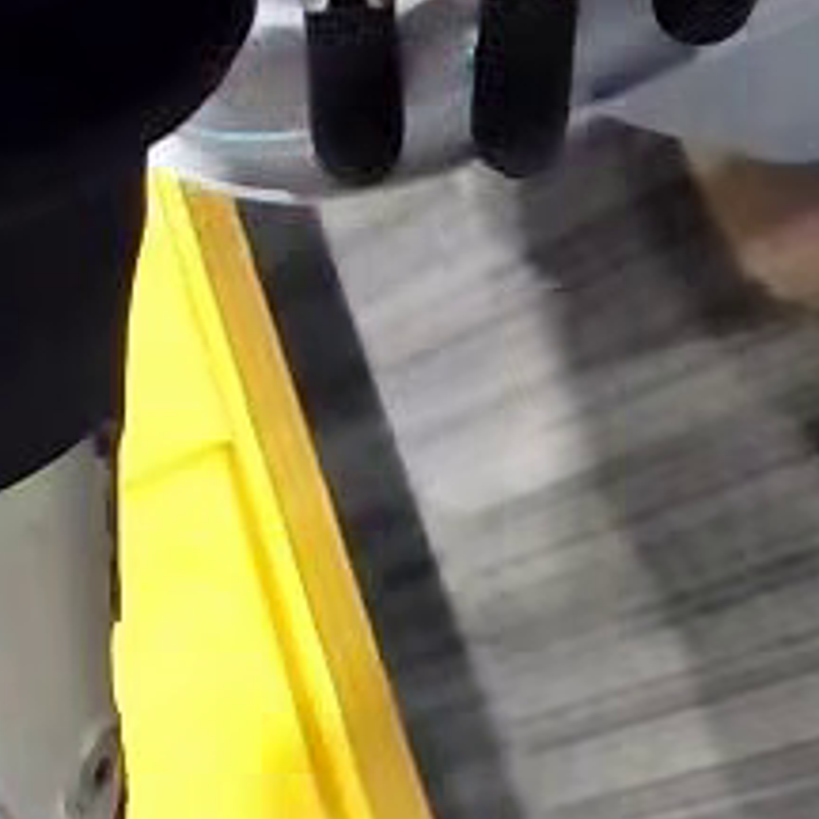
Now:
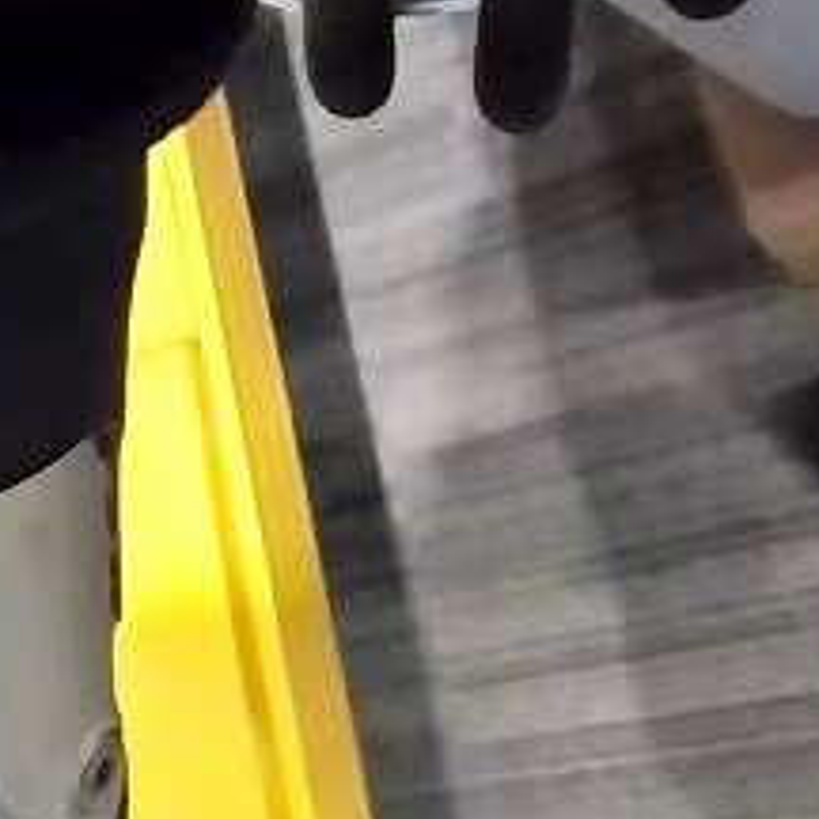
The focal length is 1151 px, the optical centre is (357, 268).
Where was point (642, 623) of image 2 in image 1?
[708, 666]
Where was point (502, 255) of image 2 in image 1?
[523, 316]
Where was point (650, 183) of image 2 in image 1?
[669, 221]
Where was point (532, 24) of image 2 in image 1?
moved
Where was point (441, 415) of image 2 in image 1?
[482, 478]
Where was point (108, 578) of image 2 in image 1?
on the gripper
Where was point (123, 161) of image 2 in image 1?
on the gripper
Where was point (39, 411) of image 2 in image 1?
on the gripper
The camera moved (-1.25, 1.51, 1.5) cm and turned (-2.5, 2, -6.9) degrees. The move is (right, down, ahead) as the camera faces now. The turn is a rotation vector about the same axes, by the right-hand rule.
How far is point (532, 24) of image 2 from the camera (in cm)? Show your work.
In image 1: it moved, so can't triangulate
Depth ≈ 14.6 cm
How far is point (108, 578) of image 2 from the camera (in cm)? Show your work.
In image 1: it moves with the camera, so can't triangulate
Depth ≈ 7.2 cm
